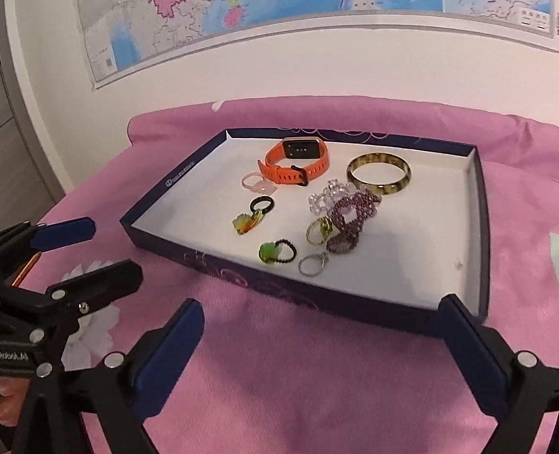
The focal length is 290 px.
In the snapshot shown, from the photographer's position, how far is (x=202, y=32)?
364 millimetres

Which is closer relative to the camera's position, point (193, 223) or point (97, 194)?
point (193, 223)

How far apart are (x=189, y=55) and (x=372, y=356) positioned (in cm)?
48.9

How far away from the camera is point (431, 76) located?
266 mm

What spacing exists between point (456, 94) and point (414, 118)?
0.06m

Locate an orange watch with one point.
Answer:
[297,161]

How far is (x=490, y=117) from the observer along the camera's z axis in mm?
245

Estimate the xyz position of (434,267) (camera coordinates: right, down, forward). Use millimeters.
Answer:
(104, 28, 174)

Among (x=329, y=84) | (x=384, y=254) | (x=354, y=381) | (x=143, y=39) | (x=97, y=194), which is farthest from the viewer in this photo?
(x=143, y=39)

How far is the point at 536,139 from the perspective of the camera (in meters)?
0.22

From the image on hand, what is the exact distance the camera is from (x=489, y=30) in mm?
191

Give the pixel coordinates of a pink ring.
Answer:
(255, 182)

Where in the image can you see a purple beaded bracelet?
(353, 222)

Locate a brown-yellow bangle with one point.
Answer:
[379, 174]

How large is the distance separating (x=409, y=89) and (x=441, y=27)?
9.0 cm

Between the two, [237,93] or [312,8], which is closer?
[312,8]

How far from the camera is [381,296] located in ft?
0.56

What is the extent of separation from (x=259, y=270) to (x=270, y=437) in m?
0.10

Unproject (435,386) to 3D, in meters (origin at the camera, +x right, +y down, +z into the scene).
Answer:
(0.078, 0.086, 0.118)

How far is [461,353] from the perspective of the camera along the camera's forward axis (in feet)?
0.26

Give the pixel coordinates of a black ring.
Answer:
[262,204]

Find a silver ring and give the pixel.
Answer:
(313,263)

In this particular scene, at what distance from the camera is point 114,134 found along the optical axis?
0.67m
